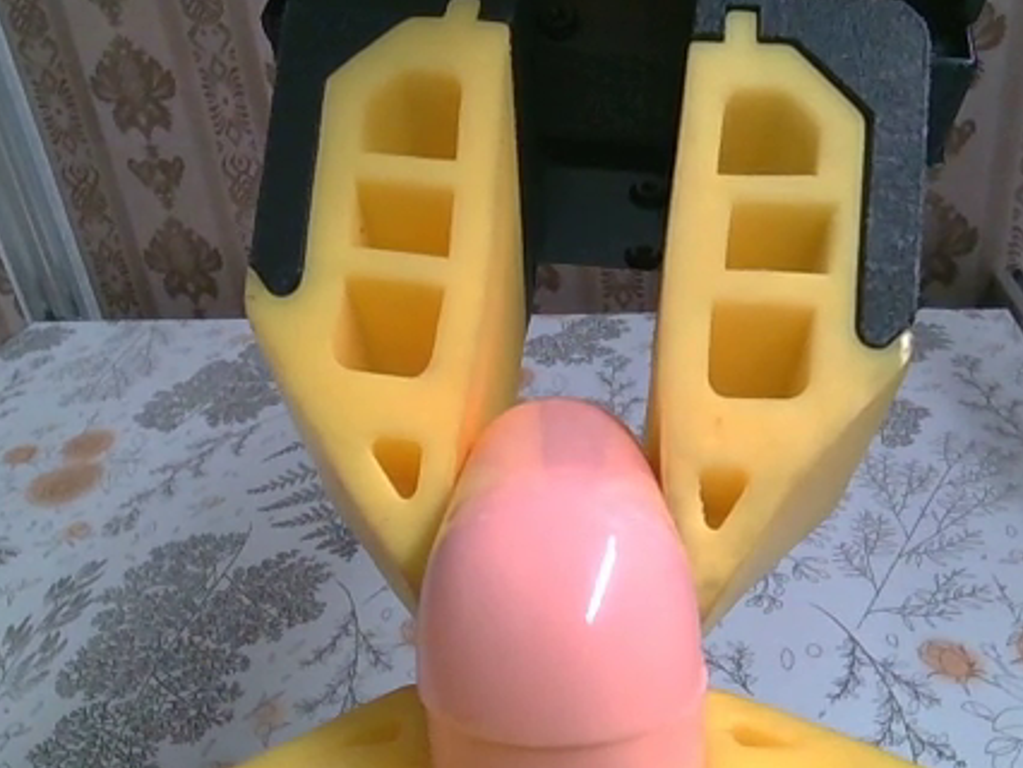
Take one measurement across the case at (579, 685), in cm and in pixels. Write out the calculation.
True size: about 2.0 cm
Endpoints: (419, 685), (704, 685)
Size in the image = 704 - 419 = 285 px
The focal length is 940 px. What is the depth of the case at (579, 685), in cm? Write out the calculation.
Depth = focal length * true size / size in the image = 940 * 2.0 / 285 = 6.6 cm
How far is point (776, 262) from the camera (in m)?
0.101
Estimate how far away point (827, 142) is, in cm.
9.8
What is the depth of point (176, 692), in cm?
36.4
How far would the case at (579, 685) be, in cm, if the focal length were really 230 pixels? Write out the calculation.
Depth = focal length * true size / size in the image = 230 * 2.0 / 285 = 1.6 cm
